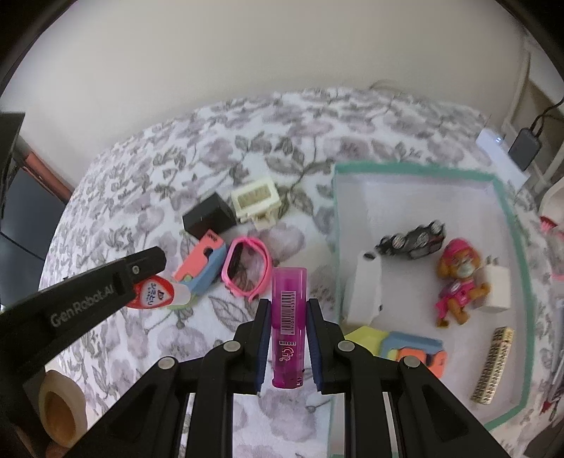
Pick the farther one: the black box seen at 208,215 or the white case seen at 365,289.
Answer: I think the black box.
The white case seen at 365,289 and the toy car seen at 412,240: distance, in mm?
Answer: About 69 mm, straight-line.
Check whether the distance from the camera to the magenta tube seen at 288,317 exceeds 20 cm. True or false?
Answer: False.
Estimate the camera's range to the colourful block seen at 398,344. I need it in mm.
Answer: The depth is 139 mm.
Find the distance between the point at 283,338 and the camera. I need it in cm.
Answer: I'd estimate 11.7 cm.
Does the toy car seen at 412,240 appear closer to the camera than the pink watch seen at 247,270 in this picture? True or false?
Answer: True.
